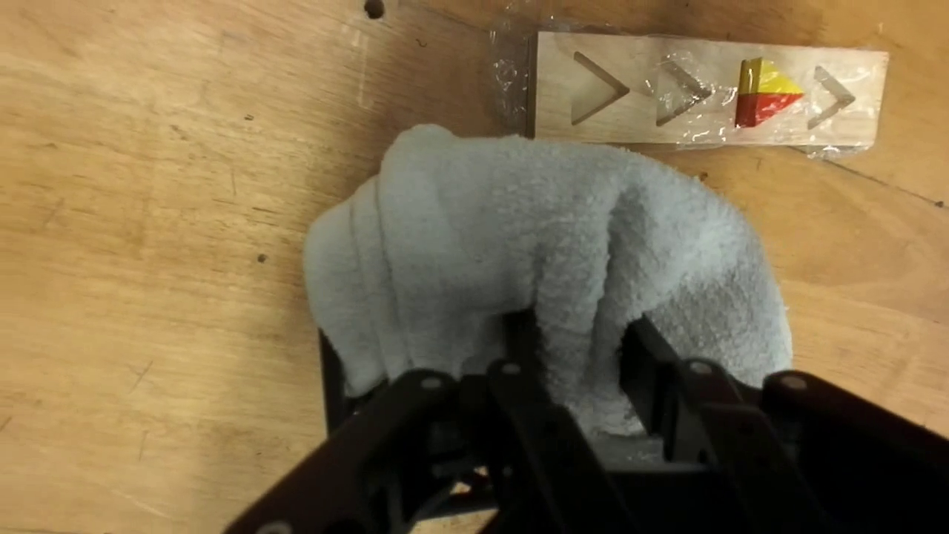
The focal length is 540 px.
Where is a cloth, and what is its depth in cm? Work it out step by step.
Position in the image: (495, 227)
Opposite edges: (305, 255), (784, 312)
Span in the image = sqrt((784 - 305)^2 + (312 - 255)^2) = 482 px
Actual span ≈ 14.7 cm
Distance = focal length * actual span / span in the image = 540 * 14.7 / 482 = 16.5 cm
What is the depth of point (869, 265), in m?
0.361
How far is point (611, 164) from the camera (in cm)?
15.7
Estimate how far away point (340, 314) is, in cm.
16.6
